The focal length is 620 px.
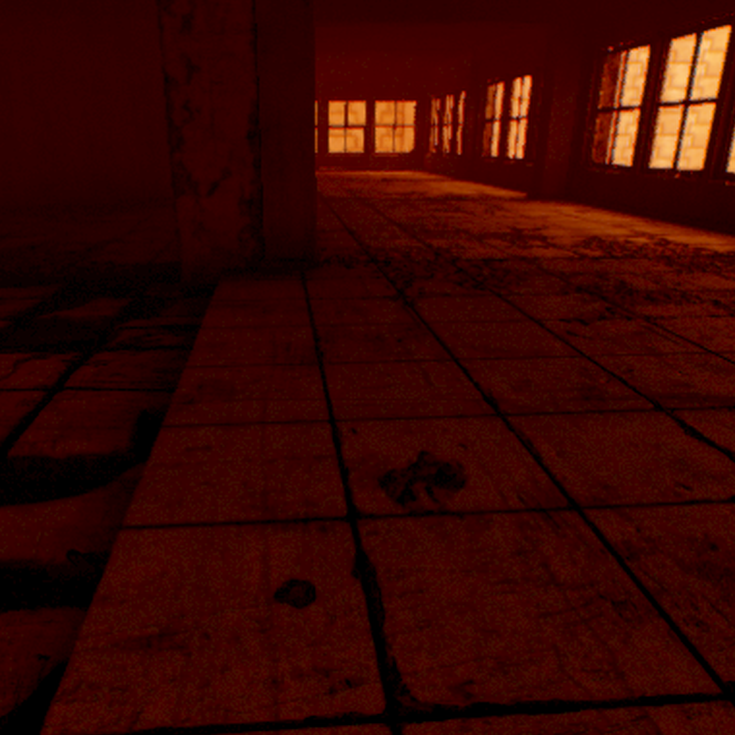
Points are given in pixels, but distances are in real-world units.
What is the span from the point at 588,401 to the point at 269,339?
1381 millimetres

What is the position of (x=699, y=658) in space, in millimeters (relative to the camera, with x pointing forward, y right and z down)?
(1127, 577, 512)

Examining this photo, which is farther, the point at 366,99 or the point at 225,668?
the point at 366,99

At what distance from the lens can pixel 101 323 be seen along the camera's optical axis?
347 cm

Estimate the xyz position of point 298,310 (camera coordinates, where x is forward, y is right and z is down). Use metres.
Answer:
(3.31, -0.38, -0.30)

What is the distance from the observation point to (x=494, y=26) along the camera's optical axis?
344 inches

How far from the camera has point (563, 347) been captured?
2.80 metres

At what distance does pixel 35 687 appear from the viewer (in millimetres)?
1086

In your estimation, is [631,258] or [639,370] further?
[631,258]

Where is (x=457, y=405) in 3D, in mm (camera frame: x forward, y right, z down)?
(2156, 302, 132)

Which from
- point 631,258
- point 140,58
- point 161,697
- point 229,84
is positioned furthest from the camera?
point 140,58

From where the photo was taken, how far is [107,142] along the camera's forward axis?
27.6 ft

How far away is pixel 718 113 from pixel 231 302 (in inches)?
222

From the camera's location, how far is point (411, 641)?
1.13m

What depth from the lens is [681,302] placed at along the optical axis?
360 centimetres

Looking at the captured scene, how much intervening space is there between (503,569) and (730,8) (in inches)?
277

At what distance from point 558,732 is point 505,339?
6.77ft

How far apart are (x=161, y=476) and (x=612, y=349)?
2015 millimetres

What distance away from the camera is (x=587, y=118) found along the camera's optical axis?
909cm

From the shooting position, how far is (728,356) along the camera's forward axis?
8.91ft

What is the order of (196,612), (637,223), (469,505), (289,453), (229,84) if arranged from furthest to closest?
(637,223) → (229,84) → (289,453) → (469,505) → (196,612)

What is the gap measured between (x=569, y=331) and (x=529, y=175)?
8.87 meters

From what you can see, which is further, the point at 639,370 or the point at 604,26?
the point at 604,26
